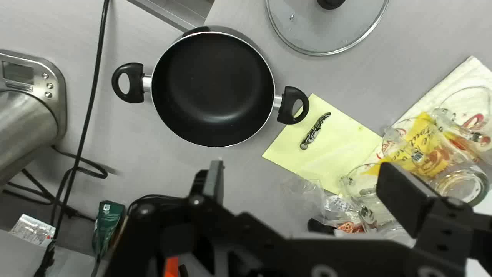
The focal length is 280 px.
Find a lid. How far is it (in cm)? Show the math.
Position in the image: (320, 32)
Opposite edges: (273, 27), (374, 27)
Apparent size = 374 - 273 = 101 px
Physical size ~ 21.3 cm
Depth = focal length * physical size / apparent size = 280 * 21.3 / 101 = 59.0 cm
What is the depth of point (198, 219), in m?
0.102
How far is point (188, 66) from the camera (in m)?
0.624
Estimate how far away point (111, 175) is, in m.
0.789
